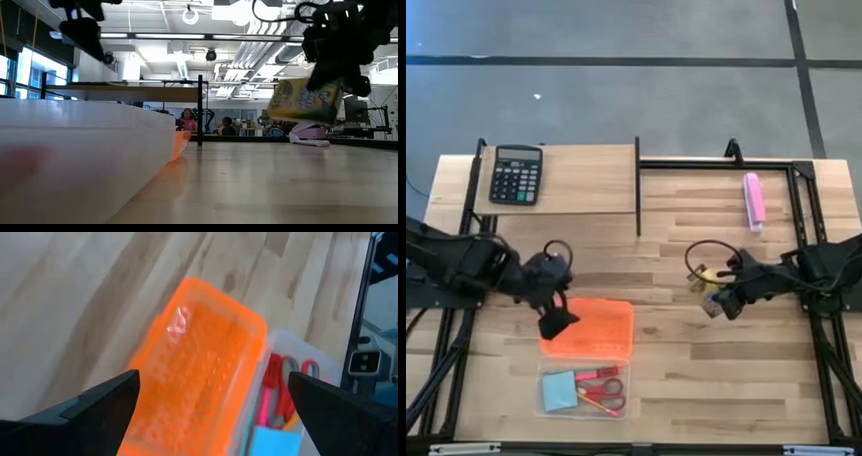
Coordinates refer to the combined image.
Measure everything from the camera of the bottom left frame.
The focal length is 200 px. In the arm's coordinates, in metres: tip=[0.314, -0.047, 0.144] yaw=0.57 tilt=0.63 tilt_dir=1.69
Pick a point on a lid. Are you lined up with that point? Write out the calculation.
Lid: pixel (199, 369)
Going straight down, the gripper lands at: (171, 385)
Gap right in the picture ~ 0.036 m
Gap up in the picture ~ 0.021 m
Picture right, in the arm's axes = (cos(yaw), sin(yaw)) = (cos(0.57), sin(0.57)) = (0.842, 0.540)
Picture up, in the arm's axes = (-sin(yaw), cos(yaw)) = (-0.540, 0.842)
Move = gap right * picture right + gap up * picture up = 0.036 * (0.842, 0.540) + 0.021 * (-0.540, 0.842) = (0.019, 0.037) m
New position = tip + move = (0.314, -0.047) + (0.019, 0.037) = (0.333, -0.010) m
Length of the move = sqrt(0.019**2 + 0.037**2) = 0.042 m
Lined up (within 0.02 m)? 0.042 >= 0.02, so no
